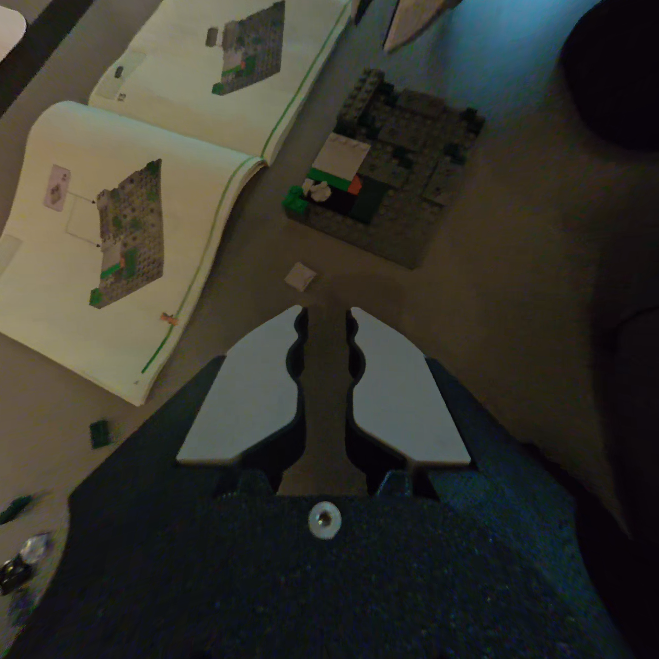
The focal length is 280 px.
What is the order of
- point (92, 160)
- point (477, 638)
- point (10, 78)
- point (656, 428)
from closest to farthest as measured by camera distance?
point (477, 638), point (656, 428), point (92, 160), point (10, 78)

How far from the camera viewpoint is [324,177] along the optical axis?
7.78 inches

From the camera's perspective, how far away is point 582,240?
17.6 centimetres

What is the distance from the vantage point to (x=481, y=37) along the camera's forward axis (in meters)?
0.218

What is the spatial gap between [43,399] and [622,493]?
0.350 metres

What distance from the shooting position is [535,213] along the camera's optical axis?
183 millimetres

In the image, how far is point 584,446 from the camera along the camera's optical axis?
0.498 feet

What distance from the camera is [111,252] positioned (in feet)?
0.658

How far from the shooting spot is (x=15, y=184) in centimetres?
22.8

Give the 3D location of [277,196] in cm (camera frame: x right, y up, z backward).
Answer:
(-3.8, 9.8, -20.4)

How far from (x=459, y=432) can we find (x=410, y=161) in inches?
7.57

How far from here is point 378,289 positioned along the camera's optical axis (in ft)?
0.597

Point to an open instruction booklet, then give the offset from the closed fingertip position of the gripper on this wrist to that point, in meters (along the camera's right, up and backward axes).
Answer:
(117, 221), offset (-0.152, 0.069, -0.056)

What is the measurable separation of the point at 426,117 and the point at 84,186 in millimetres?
257

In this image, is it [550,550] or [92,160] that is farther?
[92,160]

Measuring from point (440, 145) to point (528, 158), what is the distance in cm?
6.1

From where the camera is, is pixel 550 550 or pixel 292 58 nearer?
pixel 550 550

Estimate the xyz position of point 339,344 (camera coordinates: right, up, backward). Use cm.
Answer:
(0.6, -1.0, -17.7)
